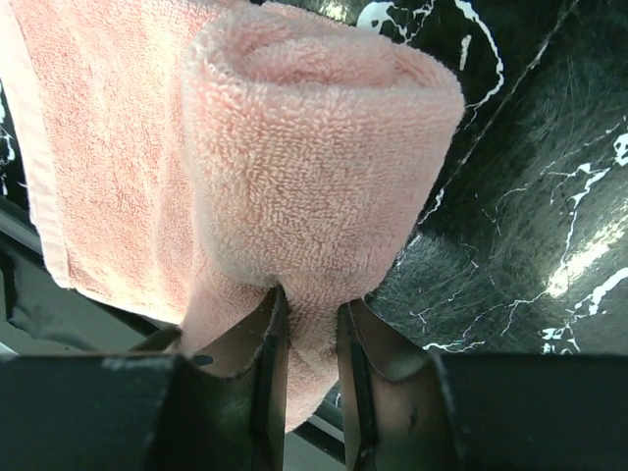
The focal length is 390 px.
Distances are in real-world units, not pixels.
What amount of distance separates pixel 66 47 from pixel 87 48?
0.037 feet

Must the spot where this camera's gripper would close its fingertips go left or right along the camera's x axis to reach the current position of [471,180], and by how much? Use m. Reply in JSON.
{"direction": "right", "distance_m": 0.063}

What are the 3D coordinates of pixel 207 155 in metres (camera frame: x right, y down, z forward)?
(-0.029, -0.022, 0.100)

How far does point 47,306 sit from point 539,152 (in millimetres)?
341

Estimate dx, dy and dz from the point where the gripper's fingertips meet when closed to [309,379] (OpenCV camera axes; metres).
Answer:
(-0.002, 0.036, 0.002)

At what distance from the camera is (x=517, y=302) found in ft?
0.555

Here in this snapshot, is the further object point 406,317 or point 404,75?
point 406,317

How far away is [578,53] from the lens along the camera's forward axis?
0.126 metres

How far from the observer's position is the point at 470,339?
0.185m

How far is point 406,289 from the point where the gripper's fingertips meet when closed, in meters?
0.057

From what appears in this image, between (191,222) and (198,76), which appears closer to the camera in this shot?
(198,76)

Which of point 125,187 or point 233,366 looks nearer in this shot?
point 233,366

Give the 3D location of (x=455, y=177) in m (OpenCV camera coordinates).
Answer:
(0.056, -0.025, 0.155)

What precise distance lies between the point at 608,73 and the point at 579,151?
0.026m

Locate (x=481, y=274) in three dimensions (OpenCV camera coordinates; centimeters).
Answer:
(7.2, 1.5, 16.9)

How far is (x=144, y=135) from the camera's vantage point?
17.8 centimetres

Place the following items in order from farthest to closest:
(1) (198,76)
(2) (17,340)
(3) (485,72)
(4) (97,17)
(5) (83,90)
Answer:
(2) (17,340) → (5) (83,90) → (4) (97,17) → (3) (485,72) → (1) (198,76)

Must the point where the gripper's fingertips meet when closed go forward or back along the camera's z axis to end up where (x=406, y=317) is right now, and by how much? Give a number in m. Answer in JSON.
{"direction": "forward", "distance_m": 0.043}

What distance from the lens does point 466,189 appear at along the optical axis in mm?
156

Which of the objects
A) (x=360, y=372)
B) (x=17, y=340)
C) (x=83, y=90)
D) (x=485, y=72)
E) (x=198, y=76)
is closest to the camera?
(x=360, y=372)

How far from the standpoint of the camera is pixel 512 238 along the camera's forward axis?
158 mm

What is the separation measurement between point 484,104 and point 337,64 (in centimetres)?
6.9

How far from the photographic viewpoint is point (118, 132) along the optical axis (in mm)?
183

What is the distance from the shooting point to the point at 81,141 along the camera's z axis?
0.190 m

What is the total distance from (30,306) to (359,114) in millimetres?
330

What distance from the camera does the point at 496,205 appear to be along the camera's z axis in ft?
0.508

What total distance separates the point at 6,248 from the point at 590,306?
0.367 metres
